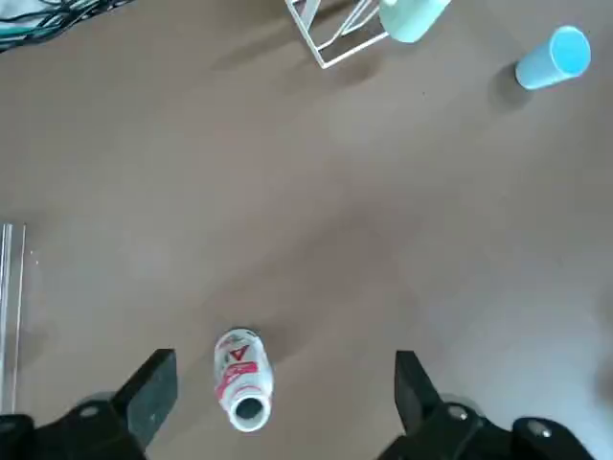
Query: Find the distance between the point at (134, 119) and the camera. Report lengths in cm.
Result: approx. 51 centimeters
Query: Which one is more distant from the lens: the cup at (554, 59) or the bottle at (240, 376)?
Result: the cup
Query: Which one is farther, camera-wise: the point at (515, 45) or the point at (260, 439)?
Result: the point at (515, 45)
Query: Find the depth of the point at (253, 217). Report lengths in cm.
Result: approx. 54 centimeters
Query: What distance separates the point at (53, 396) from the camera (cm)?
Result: approx. 49 centimeters
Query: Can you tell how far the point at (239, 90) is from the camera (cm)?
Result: approx. 54 centimeters
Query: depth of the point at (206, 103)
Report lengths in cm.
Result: approx. 53 centimeters
